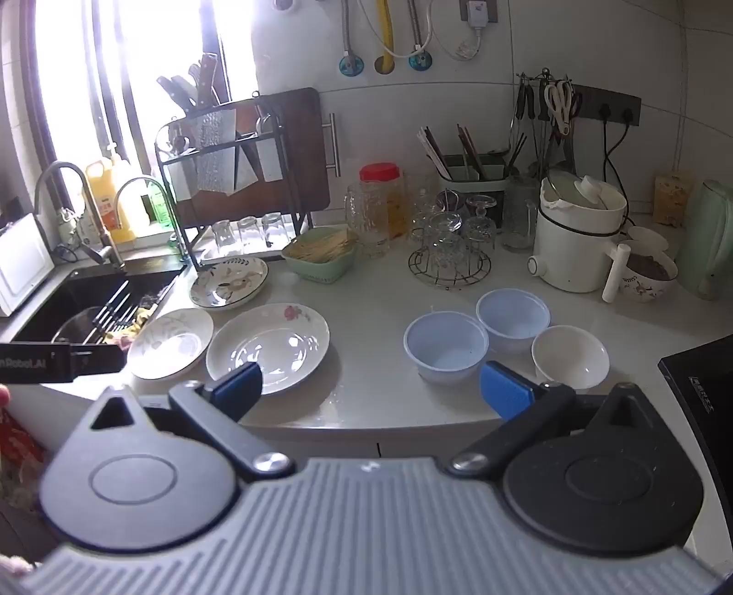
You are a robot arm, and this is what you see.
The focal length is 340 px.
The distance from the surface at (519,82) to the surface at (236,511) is 829 millimeters.
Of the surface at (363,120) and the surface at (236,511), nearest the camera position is the surface at (236,511).
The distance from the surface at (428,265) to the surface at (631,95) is 772 millimeters.
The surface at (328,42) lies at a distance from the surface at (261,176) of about 348 millimeters.
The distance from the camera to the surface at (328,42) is 622 millimeters.
